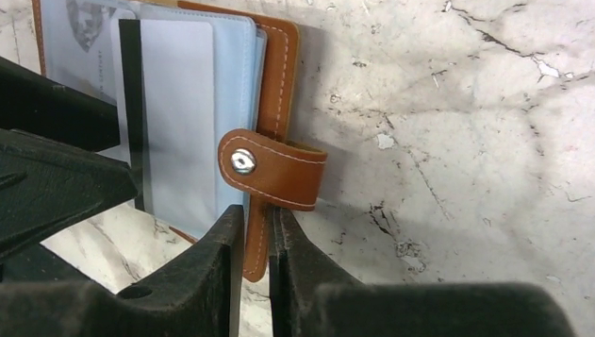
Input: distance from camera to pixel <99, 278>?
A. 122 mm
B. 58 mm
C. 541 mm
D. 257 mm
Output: D
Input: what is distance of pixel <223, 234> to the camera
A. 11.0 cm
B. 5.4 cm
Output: A
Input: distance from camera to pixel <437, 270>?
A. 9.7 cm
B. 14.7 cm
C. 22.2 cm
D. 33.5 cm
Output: B
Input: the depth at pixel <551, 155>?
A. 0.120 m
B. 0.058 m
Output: A
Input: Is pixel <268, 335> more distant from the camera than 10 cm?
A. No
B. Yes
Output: B
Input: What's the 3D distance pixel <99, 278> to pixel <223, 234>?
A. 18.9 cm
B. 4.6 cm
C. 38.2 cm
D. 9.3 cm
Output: A
